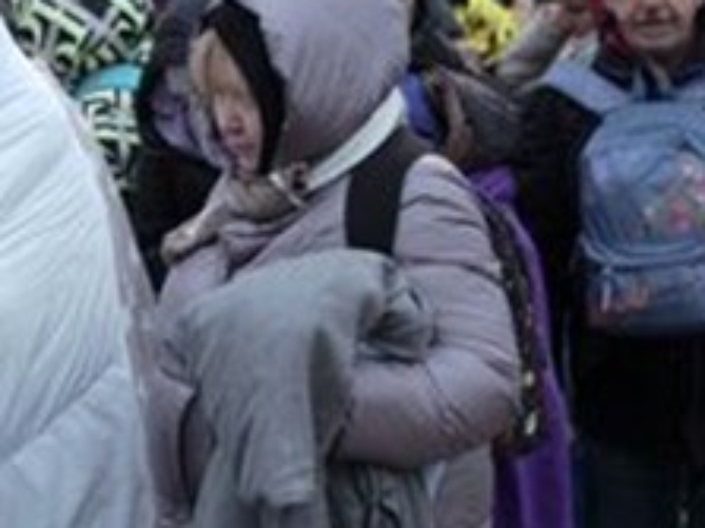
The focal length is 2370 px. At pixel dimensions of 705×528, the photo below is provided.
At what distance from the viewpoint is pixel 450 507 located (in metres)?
4.19

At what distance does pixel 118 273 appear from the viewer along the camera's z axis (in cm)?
456

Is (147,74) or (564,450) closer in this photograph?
(564,450)

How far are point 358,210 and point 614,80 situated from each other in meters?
1.33

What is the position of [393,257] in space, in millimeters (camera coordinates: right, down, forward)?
(70, -11, 4114)

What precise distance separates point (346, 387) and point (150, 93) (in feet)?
5.80

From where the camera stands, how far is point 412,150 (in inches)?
167

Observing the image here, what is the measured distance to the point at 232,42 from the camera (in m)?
4.11

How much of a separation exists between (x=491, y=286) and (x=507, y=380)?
0.18 m

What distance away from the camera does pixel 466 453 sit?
4159 mm

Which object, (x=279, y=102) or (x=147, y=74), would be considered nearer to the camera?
(x=279, y=102)

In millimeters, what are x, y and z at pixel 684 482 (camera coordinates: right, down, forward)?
(734, 484, 5415)

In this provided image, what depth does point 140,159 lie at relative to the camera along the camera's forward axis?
5.48 meters

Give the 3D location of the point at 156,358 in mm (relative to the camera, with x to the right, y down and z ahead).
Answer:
(-355, 172, 4300)

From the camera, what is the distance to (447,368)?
157 inches

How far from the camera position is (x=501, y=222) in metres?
4.41

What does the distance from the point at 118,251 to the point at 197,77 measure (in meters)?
0.49

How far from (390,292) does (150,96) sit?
163 cm

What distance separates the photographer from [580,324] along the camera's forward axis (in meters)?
5.36

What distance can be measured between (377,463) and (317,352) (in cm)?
29
